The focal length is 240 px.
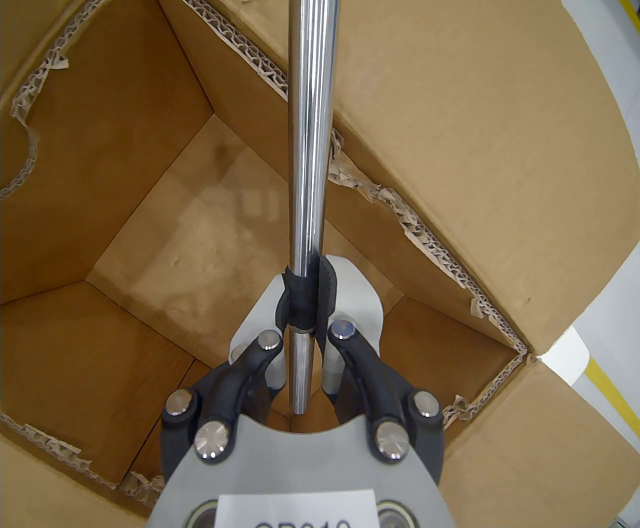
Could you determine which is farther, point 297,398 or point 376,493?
point 297,398

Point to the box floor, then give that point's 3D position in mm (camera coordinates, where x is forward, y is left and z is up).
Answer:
[200,235], at (244, 110, 25)

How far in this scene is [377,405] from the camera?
0.06 m

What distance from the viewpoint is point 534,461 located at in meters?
0.14

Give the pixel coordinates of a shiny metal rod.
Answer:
(309, 150)

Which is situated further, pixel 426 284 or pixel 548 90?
pixel 426 284

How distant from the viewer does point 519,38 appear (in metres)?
0.10

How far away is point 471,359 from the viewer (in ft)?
0.57

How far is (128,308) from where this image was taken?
0.25 meters

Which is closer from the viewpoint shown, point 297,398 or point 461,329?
point 297,398

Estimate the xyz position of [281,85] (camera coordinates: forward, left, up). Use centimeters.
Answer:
(9.9, 1.2, 7.4)

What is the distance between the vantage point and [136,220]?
233 millimetres

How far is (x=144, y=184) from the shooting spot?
215 mm

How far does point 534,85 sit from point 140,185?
28.2cm

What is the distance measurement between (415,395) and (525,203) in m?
0.12

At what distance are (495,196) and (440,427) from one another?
0.11 meters

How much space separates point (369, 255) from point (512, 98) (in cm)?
17.3

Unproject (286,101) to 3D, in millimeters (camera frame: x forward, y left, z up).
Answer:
(102, 10, 69)

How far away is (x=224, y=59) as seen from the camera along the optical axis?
4.24 inches
